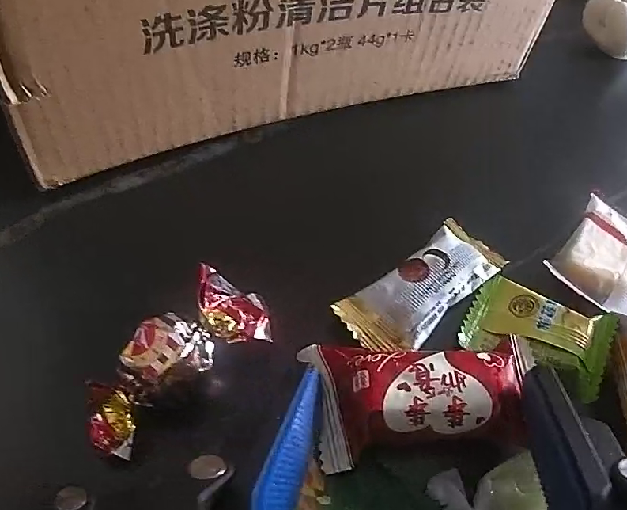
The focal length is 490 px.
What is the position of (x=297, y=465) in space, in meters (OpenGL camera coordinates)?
(-0.005, -0.042, -0.092)

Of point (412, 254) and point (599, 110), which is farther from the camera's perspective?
point (599, 110)

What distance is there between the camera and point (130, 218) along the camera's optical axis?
0.535 feet

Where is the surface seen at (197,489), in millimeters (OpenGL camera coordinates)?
(-20, -37, -71)

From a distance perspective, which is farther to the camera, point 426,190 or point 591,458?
point 426,190

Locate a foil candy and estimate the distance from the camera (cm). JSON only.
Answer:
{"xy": [165, 357], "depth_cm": 11.5}

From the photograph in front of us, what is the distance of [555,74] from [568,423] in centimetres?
22.5

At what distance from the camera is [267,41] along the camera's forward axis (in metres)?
0.15

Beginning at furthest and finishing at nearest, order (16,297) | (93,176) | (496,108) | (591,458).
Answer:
(496,108)
(93,176)
(16,297)
(591,458)

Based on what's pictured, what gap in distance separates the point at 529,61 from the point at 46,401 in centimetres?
27.9

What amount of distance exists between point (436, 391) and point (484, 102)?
15.6cm

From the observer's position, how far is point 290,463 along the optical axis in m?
0.09

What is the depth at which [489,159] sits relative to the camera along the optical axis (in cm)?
18.9

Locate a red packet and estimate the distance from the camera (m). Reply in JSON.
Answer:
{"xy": [427, 400], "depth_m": 0.109}

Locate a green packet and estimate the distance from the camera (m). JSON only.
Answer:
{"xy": [542, 329], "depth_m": 0.132}

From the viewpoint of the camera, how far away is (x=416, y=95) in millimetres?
211

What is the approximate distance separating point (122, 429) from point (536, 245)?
0.487 ft

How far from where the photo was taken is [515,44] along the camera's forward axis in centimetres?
19.9

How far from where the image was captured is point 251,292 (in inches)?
5.84

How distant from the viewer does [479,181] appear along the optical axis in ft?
0.59
